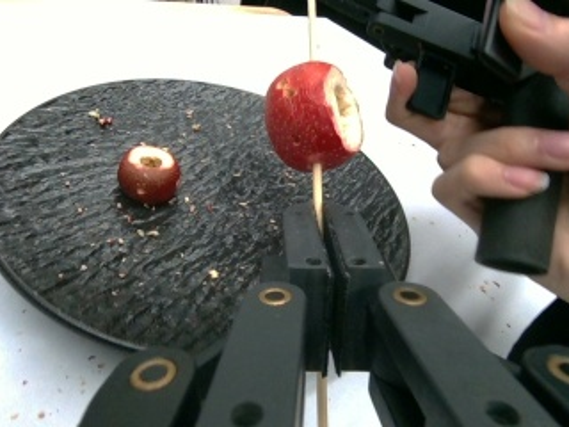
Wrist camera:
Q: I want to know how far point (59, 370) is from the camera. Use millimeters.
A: 131 millimeters
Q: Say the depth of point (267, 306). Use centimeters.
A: 6.9 centimeters
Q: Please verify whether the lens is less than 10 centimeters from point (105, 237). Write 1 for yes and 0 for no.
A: 0
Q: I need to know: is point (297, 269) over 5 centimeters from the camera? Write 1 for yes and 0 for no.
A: 1
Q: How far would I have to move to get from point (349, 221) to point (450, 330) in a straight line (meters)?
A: 0.040 meters
